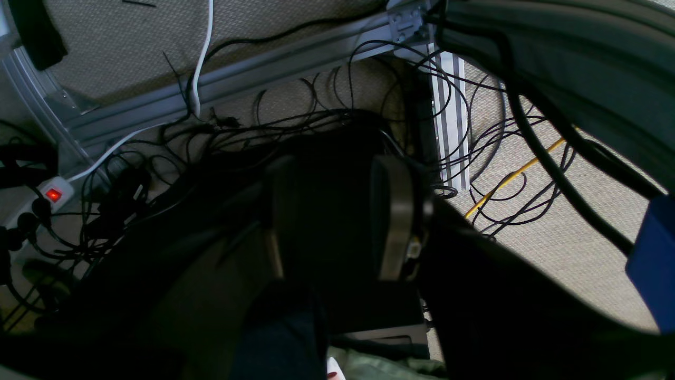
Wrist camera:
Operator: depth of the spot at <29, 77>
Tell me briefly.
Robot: About 415 millimeters.
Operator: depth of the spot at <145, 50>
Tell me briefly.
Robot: About 406 millimeters.
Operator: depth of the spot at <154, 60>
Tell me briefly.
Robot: About 413 millimeters.
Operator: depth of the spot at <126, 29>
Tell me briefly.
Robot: About 392 millimeters.
